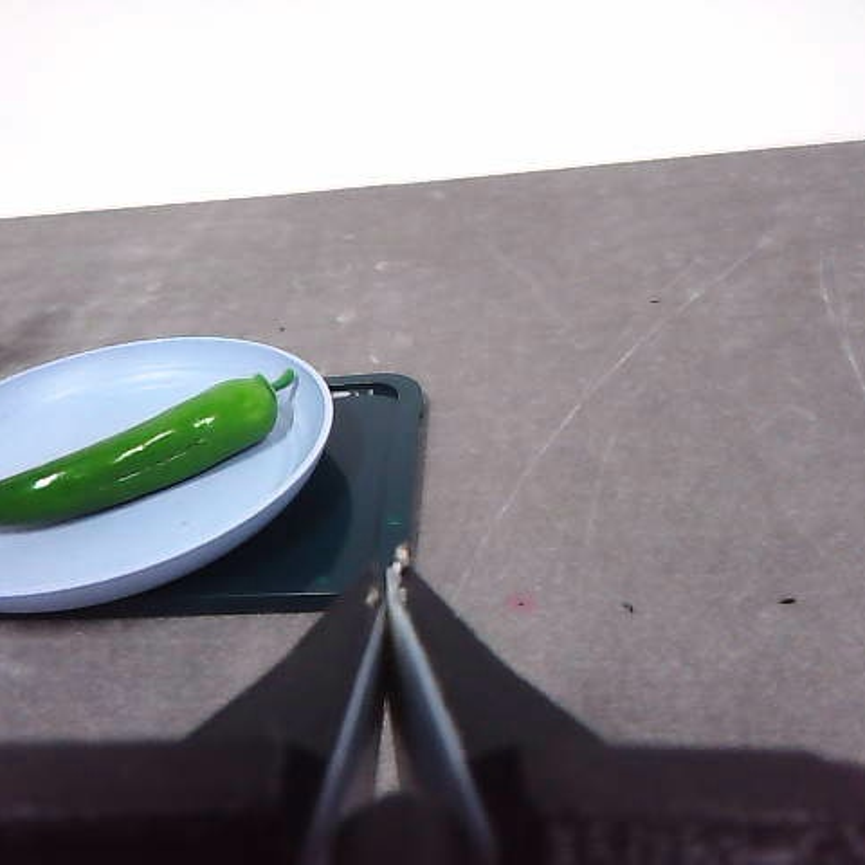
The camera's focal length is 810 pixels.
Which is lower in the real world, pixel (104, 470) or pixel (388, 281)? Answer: pixel (388, 281)
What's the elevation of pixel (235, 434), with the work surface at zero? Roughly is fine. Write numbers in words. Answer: twenty-two millimetres
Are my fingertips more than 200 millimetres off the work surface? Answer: no
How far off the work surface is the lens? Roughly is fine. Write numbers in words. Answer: two hundred fourteen millimetres
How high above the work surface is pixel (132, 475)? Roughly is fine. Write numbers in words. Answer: twenty-four millimetres
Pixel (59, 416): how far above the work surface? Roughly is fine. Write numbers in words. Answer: fifteen millimetres
